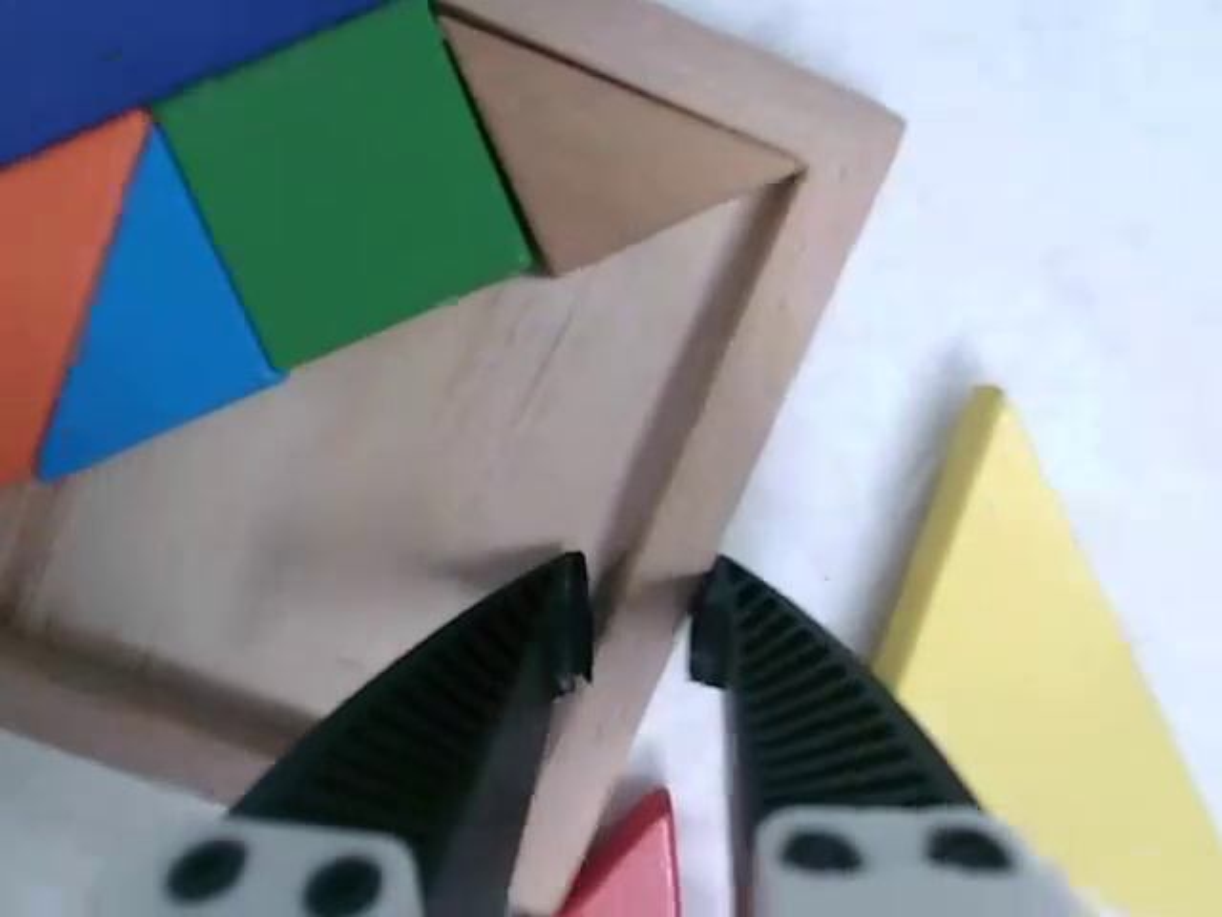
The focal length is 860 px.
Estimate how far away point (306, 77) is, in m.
0.102
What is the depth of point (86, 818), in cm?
12.8
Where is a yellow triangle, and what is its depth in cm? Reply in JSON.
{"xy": [1007, 658], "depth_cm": 12.0}
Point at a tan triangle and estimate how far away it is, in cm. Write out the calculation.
Location: (608, 167)
Opposite edges: (548, 268), (622, 88)
Span in pixels = √((622 − 548)² + (268 − 88)²) = 195 px
True span ≈ 2.4 cm
Depth = focal length × true span ÷ span in pixels = 860 × 2.4 ÷ 195 = 10.6 cm
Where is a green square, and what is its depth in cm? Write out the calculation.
Location: (337, 161)
Opposite edges: (287, 48), (401, 317)
Span in pixels = √((401 − 287)² + (317 − 48)²) = 292 px
True span ≈ 3.3 cm
Depth = focal length × true span ÷ span in pixels = 860 × 3.3 ÷ 292 = 9.7 cm
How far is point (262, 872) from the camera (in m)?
0.071
